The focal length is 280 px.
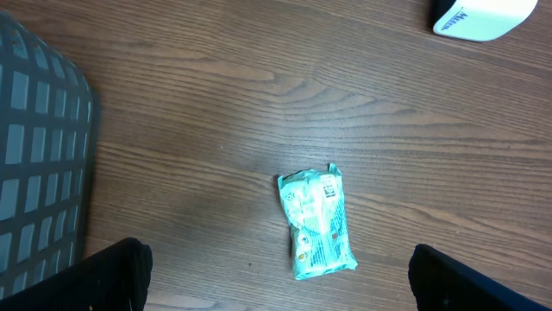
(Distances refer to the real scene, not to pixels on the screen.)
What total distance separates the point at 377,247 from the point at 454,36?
28.6 cm

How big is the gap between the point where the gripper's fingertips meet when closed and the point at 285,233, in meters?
0.255

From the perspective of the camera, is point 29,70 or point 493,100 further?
point 493,100

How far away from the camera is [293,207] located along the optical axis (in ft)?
1.041

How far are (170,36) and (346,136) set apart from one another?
0.243m

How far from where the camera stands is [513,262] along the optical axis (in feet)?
1.219

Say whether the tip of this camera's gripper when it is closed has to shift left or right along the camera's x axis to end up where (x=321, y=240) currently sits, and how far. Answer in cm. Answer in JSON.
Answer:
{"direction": "right", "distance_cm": 5.1}

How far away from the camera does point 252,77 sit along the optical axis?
338 mm

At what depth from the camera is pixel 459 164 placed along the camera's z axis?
1.192 ft

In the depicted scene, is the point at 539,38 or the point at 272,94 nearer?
the point at 272,94

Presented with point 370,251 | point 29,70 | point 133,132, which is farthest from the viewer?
point 370,251

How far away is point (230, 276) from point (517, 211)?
38.7 centimetres

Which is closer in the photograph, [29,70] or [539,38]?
[29,70]

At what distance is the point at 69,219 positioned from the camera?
27.0cm

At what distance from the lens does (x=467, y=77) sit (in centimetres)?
36.4

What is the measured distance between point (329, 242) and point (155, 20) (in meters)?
0.327

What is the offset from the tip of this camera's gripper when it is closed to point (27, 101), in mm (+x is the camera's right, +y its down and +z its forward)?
(-170, -71, 94)

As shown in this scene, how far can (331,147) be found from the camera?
0.347 m

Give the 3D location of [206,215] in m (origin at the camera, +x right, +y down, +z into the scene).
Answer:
(-0.084, 0.071, 0.334)

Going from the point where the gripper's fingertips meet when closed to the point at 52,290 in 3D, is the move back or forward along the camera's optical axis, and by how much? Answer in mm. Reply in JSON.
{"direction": "back", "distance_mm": 36}

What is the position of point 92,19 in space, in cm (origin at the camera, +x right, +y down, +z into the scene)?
(-21.3, -15.8, 32.0)

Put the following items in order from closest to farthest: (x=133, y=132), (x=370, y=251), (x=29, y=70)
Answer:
(x=29, y=70) < (x=133, y=132) < (x=370, y=251)

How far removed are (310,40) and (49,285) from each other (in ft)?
1.124

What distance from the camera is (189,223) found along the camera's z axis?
332mm

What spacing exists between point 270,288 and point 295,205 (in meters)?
0.113

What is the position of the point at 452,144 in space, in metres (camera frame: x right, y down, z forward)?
(0.228, -0.015, 0.362)

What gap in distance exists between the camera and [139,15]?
1.066 feet
